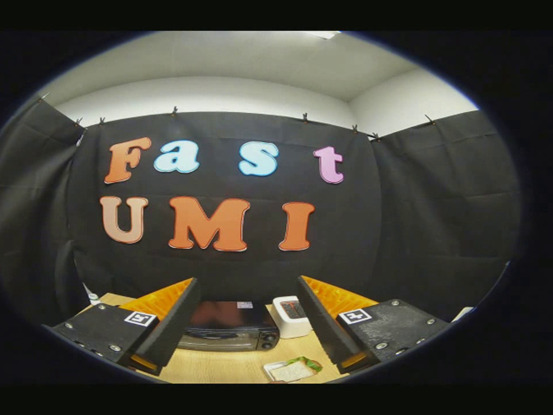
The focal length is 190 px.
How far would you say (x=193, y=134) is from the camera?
0.803 metres

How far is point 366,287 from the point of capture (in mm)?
1021

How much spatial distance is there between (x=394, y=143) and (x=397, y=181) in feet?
1.021

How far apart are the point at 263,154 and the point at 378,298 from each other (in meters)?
1.193

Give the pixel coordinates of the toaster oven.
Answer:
(229, 328)

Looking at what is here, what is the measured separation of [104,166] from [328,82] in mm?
2173

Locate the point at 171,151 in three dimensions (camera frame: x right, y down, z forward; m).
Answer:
(-0.494, -0.320, 0.770)

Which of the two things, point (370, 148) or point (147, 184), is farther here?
point (370, 148)

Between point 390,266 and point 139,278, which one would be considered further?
point 390,266

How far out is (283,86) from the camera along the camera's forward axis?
159.4cm

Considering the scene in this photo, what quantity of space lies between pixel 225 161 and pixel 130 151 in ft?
1.702

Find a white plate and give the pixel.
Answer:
(273, 371)

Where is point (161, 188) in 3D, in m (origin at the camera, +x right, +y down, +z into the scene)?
(-0.522, -0.108, 0.747)

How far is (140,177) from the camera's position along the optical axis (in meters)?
0.721

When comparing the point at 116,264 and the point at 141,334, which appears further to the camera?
the point at 116,264

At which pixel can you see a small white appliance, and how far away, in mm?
(290, 317), 548 mm

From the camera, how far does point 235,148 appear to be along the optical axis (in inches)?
33.47

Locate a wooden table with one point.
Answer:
(221,369)

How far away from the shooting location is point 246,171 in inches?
33.68

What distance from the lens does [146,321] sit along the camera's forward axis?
0.188 ft

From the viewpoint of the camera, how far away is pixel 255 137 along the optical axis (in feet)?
2.924
